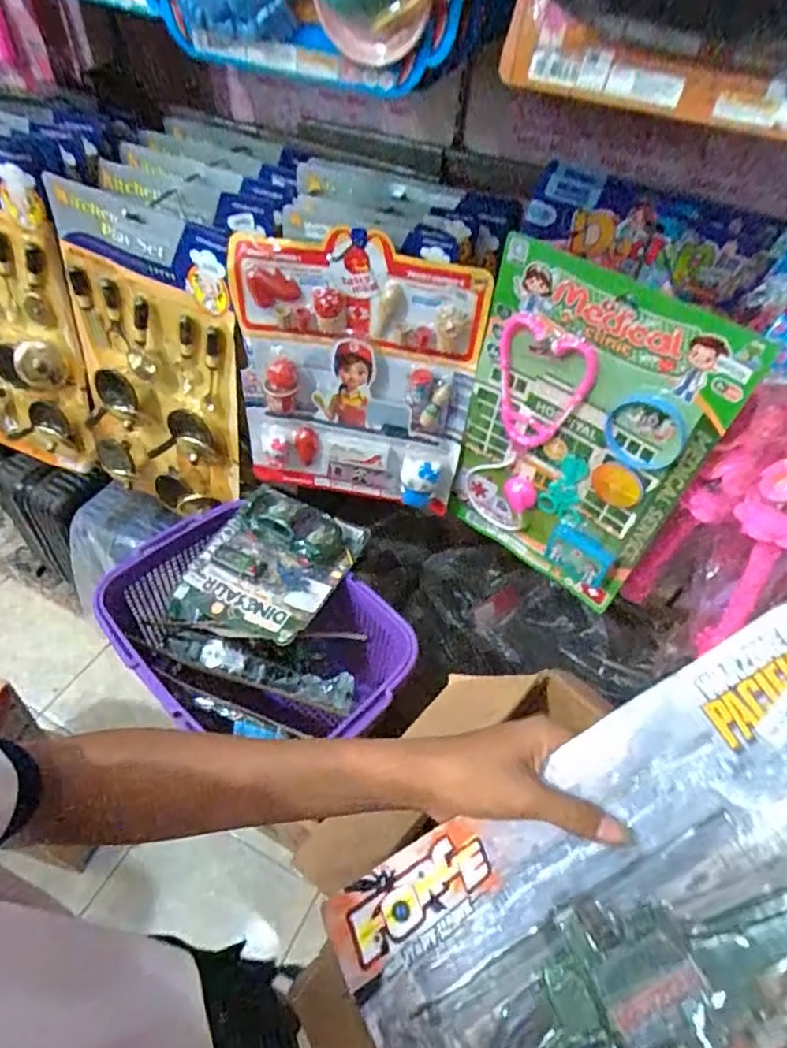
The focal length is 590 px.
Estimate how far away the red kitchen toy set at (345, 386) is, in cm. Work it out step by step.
Opposite edges: (360, 227), (360, 496)
Real span ≈ 35.9 cm
Span in pixels = 496 - 227 = 269 px
Distance = focal length * real span / span in pixels = 590 * 35.9 / 269 = 78.7 cm
